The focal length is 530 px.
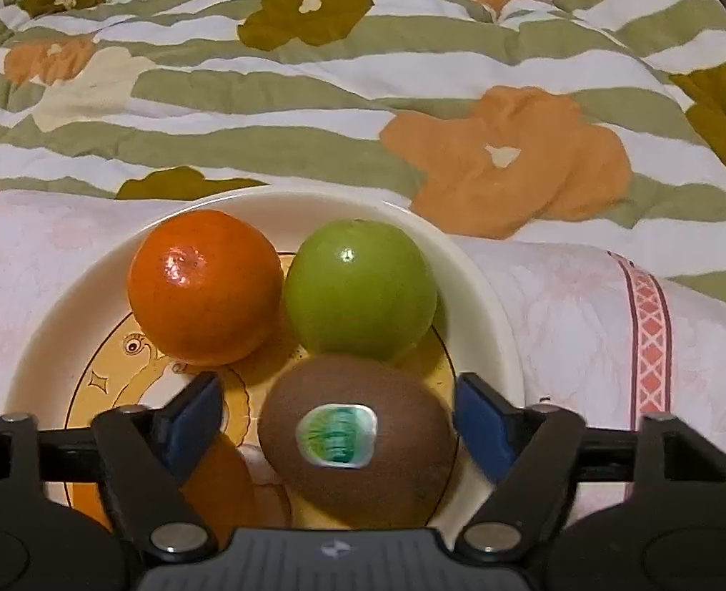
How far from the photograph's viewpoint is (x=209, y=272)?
0.615 ft

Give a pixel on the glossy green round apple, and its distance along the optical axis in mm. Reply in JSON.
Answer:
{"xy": [360, 288], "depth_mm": 176}

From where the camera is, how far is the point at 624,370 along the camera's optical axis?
192 millimetres

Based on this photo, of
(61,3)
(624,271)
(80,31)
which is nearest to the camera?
(624,271)

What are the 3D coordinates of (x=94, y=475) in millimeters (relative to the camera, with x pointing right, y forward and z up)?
(-49, 87, -34)

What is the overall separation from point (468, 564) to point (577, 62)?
0.68 meters

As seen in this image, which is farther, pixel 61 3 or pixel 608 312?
pixel 61 3

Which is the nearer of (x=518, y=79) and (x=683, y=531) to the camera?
(x=683, y=531)

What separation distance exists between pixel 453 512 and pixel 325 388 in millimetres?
52

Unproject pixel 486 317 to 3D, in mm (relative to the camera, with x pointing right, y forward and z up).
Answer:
(42, 181, -8)

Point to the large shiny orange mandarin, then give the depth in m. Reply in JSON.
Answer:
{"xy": [204, 294], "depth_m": 0.186}

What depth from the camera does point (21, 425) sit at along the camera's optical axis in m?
0.08

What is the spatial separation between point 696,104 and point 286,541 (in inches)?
28.35

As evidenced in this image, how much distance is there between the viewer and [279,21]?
0.80m

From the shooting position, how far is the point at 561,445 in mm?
84

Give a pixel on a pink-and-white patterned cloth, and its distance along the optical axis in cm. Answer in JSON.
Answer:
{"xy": [575, 318], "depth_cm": 21.0}

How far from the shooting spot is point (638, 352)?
0.638 feet

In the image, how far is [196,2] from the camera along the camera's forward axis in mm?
933

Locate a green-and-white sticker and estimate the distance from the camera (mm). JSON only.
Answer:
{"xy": [357, 441], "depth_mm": 130}

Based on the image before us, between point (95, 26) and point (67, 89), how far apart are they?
31.3cm

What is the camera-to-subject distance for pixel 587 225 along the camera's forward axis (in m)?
0.49
